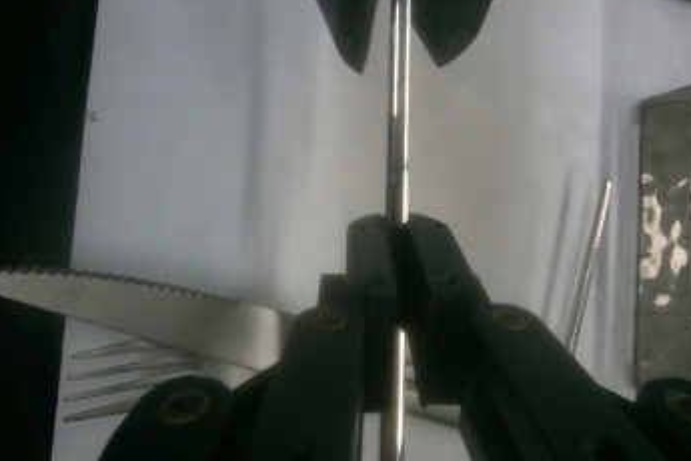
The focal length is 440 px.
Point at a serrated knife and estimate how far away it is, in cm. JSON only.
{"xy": [113, 297], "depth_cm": 12.1}
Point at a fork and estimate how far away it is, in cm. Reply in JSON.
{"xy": [125, 389], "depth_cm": 13.8}
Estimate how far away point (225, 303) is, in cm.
13.3
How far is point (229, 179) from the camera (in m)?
0.151
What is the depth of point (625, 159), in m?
0.221
